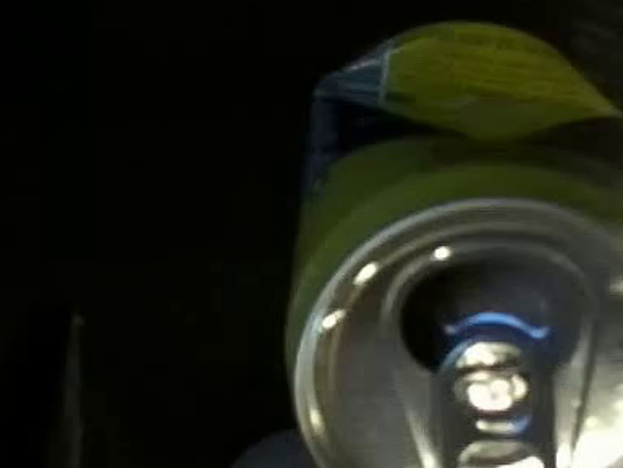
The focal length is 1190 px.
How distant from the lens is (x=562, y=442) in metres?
0.18

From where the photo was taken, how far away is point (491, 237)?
0.568 ft

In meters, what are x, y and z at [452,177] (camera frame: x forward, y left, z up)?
(0.176, -0.020, 0.008)

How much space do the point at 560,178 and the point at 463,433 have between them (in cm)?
4.0

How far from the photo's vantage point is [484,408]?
18.0 centimetres

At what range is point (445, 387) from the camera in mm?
180

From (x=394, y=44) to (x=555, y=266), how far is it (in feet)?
0.40

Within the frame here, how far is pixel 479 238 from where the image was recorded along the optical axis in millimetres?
173

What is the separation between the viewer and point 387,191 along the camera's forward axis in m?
0.18

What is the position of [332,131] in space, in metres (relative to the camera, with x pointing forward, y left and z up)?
(0.283, -0.004, 0.024)

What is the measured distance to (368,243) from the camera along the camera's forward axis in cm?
17.6

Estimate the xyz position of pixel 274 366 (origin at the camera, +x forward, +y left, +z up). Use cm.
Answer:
(31.7, 1.0, -3.5)

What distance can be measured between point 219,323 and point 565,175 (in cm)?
15.3

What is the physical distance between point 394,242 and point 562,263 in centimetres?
2.4

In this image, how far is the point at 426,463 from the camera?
0.601 ft

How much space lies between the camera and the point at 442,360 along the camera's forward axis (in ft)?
0.59

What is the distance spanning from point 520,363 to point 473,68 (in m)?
0.11
